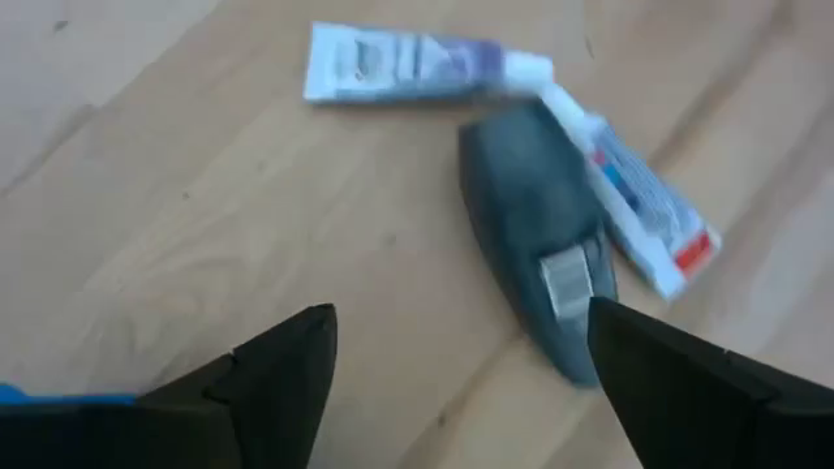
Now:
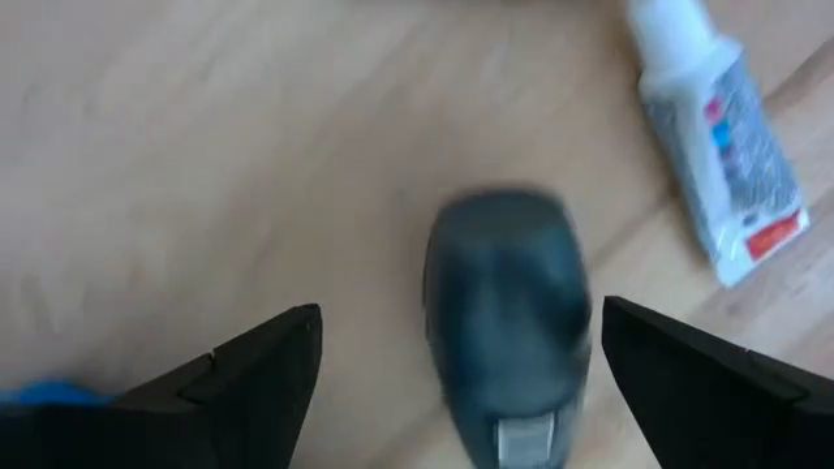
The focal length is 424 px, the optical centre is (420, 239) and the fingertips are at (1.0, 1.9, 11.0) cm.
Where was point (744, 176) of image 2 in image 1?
[645, 204]
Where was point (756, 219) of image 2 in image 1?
[673, 240]
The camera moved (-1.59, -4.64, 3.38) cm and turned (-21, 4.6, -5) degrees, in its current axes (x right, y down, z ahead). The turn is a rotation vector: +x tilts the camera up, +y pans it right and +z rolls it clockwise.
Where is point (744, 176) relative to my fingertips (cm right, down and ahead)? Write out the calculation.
In image 1: (645, 204)
Lens distortion: small
With the camera's turn undone = (645, 204) rotated by (21, -4.6, 5) degrees = (631, 61)
Shift in y = 61 − 176 = -115 px
Pixels from centre = 61 − 239 = -178 px
Depth = (focal length × move down − pixels from centre × move ahead) / shift = (424 × (-4.64) − (-178) × 3.38) / (-115) = (-1967.36 − (-601.64)) / (-115) = -1365.72 / (-115) = 11.9 cm
Right of the camera = (x − centre x) × depth / focal length = (744 − 420) × 11.9 / 424 = 9.1 cm
Down from the camera = (y − centre y) × depth / focal length = (176 − 239) × 11.9 / 424 = -1.8 cm
Offset = (right, down, depth) − fingertips = (9.1, -1.8, 11.9) − (1.0, 1.9, 11.0) = (8.1, -3.7, 0.9) cm
Between the fingers? no
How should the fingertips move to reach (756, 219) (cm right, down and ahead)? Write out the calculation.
In image 1: (673, 240)
Lens distortion: small
With the camera's turn undone = (673, 240) rotated by (21, -4.6, 5) degrees = (647, 103)
Shift in y = 103 − 219 = -116 px
Pixels from centre = 103 − 239 = -136 px
Depth = (focal length × move down − pixels from centre × move ahead) / shift = (424 × (-4.64) − (-136) × 3.38) / (-116) = (-1967.36 − (-459.68)) / (-116) = -1507.68 / (-116) = 13.0 cm
Right of the camera = (x − centre x) × depth / focal length = (756 − 420) × 13.0 / 424 = 10.3 cm
Down from the camera = (y − centre y) × depth / focal length = (219 − 239) × 13.0 / 424 = -0.6 cm
Offset = (right, down, depth) − fingertips = (10.3, -0.6, 13.0) − (1.0, 1.9, 11.0) = (9.3, -2.5, 2.0) cm
Between the fingers? no
